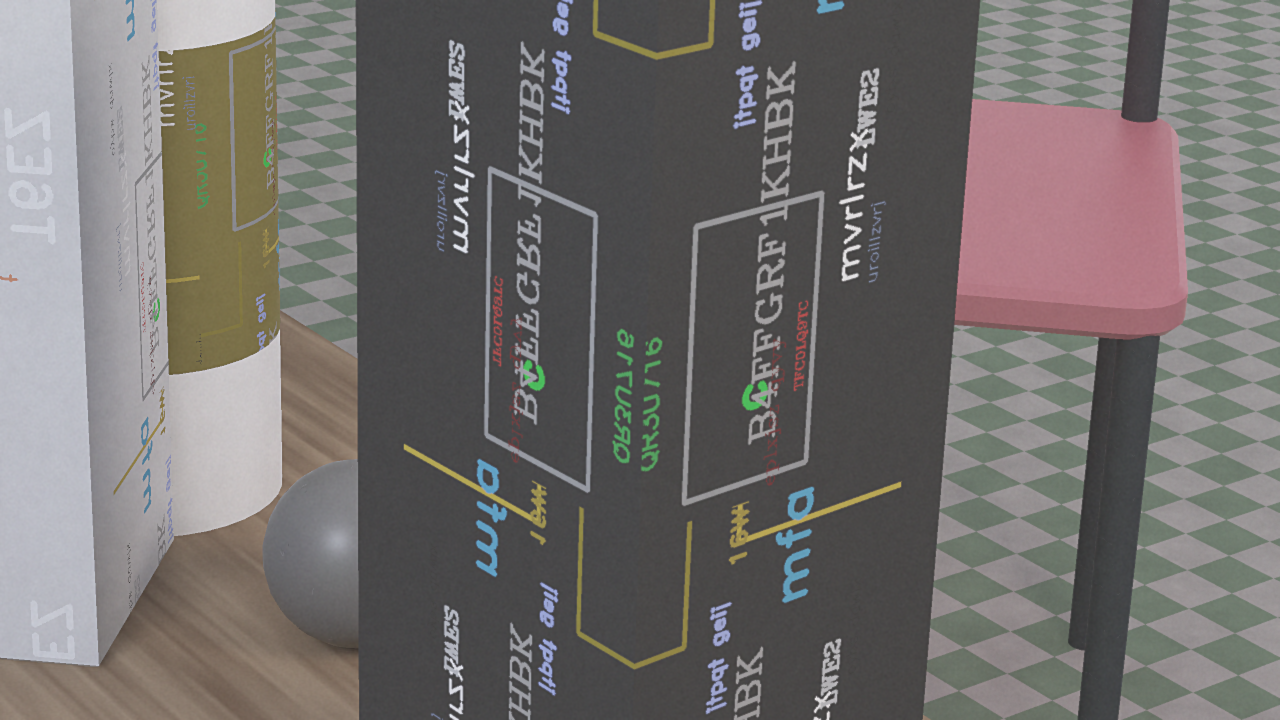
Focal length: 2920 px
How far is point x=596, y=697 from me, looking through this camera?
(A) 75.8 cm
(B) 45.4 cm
(B) 45.4 cm
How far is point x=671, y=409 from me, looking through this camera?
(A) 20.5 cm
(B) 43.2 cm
(B) 43.2 cm
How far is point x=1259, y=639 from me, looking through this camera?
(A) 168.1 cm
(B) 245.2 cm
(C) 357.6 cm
(B) 245.2 cm
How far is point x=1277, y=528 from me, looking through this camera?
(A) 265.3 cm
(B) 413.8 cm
(A) 265.3 cm
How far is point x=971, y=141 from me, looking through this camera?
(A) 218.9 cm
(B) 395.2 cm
(A) 218.9 cm
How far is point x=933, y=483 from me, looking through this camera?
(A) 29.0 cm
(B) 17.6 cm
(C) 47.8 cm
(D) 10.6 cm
(C) 47.8 cm
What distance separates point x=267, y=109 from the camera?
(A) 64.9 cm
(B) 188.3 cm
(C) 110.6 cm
(A) 64.9 cm
